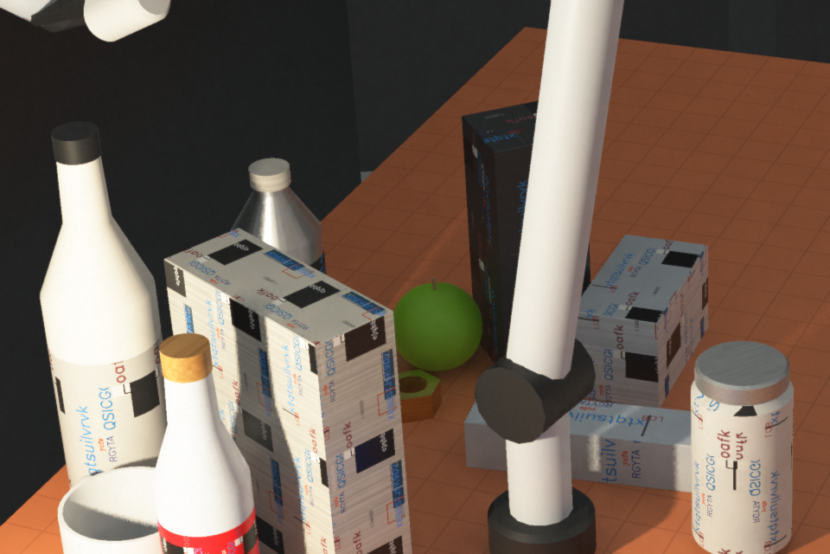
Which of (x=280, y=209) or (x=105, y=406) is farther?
(x=280, y=209)

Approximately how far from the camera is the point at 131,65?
2133mm

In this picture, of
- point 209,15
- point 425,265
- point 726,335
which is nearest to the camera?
point 726,335

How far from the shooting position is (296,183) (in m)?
2.462

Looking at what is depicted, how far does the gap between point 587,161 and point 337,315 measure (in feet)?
0.582

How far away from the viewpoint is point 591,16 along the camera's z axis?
4.482ft

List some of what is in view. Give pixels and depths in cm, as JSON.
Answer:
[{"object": "jar", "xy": [742, 449], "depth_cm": 153.0}, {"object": "nut", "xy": [418, 396], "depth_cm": 175.1}]

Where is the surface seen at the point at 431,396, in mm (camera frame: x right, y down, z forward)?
(12, 88, 1752)

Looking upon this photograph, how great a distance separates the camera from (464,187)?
6.872 ft

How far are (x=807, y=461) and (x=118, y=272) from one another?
50.4 centimetres

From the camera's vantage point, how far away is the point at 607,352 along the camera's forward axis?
1744 mm

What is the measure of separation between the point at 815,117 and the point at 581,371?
28.38 inches

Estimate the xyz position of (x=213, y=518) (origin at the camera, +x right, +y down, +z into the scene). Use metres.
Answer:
(-0.122, 0.145, 1.436)

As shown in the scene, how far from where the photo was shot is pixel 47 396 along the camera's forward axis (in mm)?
2090

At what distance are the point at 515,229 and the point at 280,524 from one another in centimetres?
33.1

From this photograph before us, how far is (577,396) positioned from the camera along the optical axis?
1.536 m

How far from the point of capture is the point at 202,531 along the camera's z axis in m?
1.439

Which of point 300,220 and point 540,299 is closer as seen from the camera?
point 540,299
